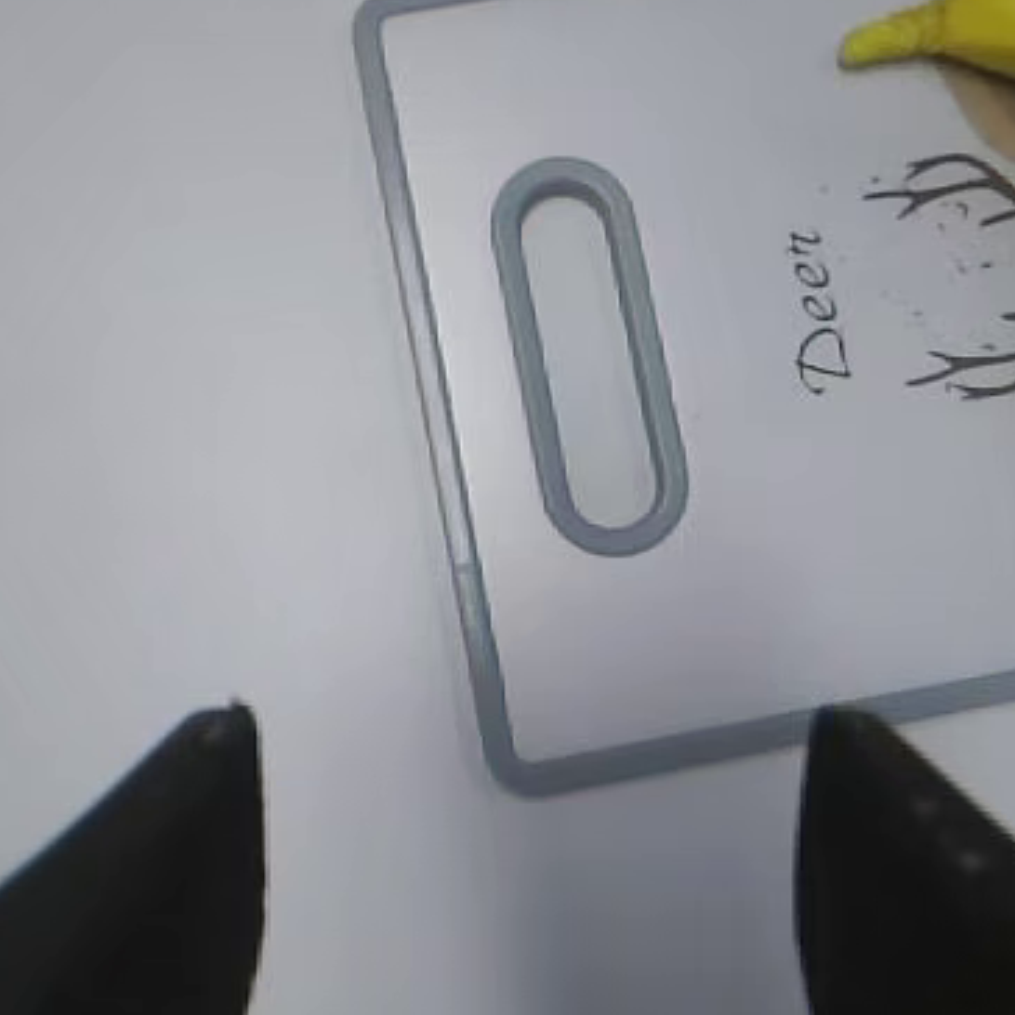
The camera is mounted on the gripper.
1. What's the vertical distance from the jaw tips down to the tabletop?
25.0 centimetres
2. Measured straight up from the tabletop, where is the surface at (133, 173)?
0.0 centimetres
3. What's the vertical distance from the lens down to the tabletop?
37.4 centimetres
